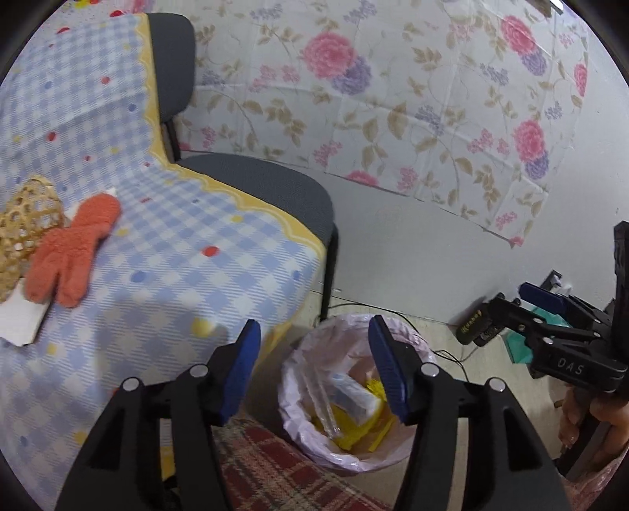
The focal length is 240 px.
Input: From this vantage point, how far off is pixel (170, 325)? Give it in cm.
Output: Roughly 14.9 cm from the viewpoint.
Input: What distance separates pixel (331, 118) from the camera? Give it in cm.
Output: Roughly 44.8 cm from the viewpoint.
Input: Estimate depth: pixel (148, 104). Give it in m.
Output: Depth: 0.285 m.
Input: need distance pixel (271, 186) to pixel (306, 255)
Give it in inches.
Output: About 5.1 in.
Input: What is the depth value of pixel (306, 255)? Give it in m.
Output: It's about 0.240 m away.
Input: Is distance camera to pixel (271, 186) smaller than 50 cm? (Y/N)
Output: Y
